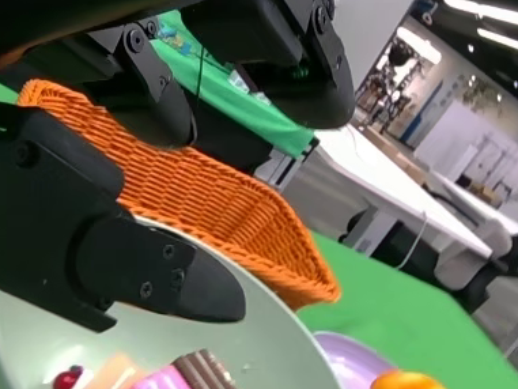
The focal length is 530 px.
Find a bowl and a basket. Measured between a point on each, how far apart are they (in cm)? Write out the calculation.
Bowl: pixel (275, 359), depth: about 34.0 cm
Basket: pixel (181, 189), depth: about 53.6 cm
Offset across the image: about 12.1 cm
Depth offset = 53.6 - 34.0 = 19.6 cm
Total distance = sqrt(offset across the image^2 + depth offset^2) = sqrt(12.1^2 + 19.6^2) = 23.0 cm
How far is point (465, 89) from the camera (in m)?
5.505
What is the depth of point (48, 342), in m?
0.302
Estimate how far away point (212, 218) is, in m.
0.546
